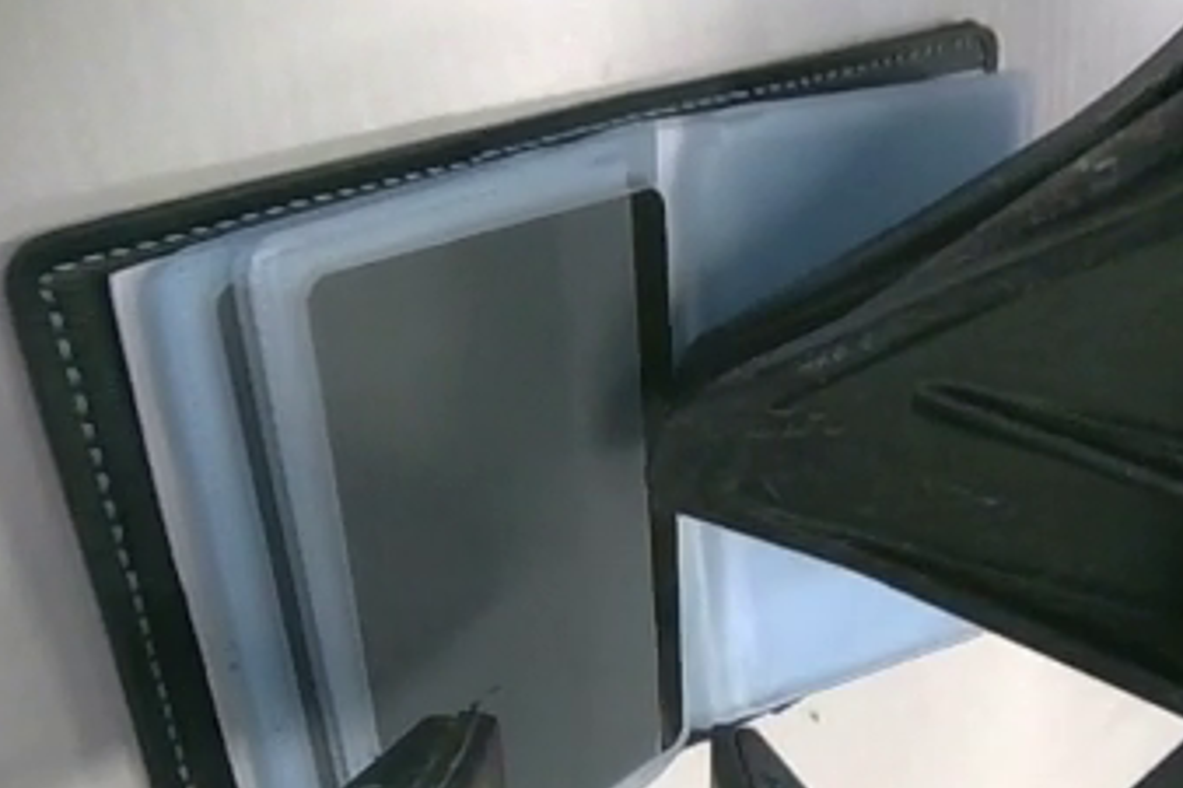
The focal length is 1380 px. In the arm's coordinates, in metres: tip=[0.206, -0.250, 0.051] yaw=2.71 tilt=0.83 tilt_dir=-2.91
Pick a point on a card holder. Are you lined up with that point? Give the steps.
Card holder: at (334, 509)
Where the gripper would land if lowered straight down: (428, 634)
Gap right in the picture ~ -0.011 m
Gap up in the picture ~ 0.020 m
Picture right, in the arm's axes = (cos(yaw), sin(yaw)) = (cos(2.71), sin(2.71)) = (-0.908, 0.418)
Picture up, in the arm's axes = (-sin(yaw), cos(yaw)) = (-0.418, -0.908)
Move = gap right * picture right + gap up * picture up = -0.011 * (-0.908, 0.418) + 0.020 * (-0.418, -0.908) = (0.002, -0.023) m
Goal = tip + move = (0.206, -0.250) + (0.002, -0.023) = (0.208, -0.273) m
Distance to move = sqrt(0.002**2 + (-0.023)**2) = 0.023 m
Lined up (within 0.02 m)? 0.023 >= 0.02, so no
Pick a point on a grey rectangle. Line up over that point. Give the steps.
Grey rectangle: at (474, 358)
Where the gripper would land if lowered straight down: (428, 634)
Gap right in the picture ~ 0.008 m
Gap up in the picture ~ 0.035 m
Picture right, in the arm's axes = (cos(yaw), sin(yaw)) = (cos(2.71), sin(2.71)) = (-0.908, 0.418)
Picture up, in the arm's axes = (-sin(yaw), cos(yaw)) = (-0.418, -0.908)
Move = gap right * picture right + gap up * picture up = 0.008 * (-0.908, 0.418) + 0.035 * (-0.418, -0.908) = (-0.022, -0.028) m
Goal = tip + move = (0.206, -0.250) + (-0.022, -0.028) = (0.184, -0.278) m
Distance to move = sqrt((-0.022)**2 + (-0.028)**2) = 0.036 m
Lined up to begin with (within 0.02 m)? 0.036 >= 0.02, so no
